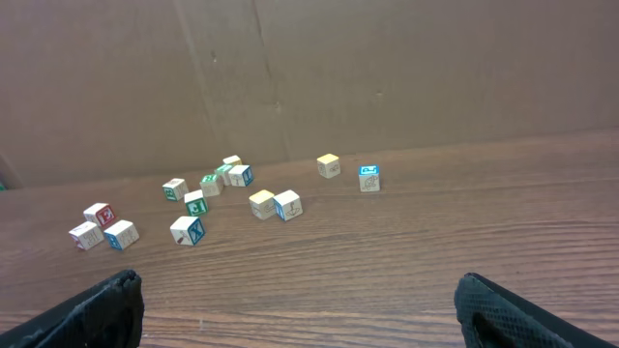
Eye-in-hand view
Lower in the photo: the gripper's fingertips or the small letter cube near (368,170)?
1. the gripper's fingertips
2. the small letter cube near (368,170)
1.
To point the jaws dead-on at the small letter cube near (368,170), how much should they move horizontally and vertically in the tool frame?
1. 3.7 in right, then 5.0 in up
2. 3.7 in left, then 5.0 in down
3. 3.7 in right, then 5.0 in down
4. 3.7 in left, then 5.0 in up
3.
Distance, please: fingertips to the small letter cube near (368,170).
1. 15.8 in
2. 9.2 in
1.
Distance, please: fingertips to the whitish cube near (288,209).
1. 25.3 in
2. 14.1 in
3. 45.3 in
2.
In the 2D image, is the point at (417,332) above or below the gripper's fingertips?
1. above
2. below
2.
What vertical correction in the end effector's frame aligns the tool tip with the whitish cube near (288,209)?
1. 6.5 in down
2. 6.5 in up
1.
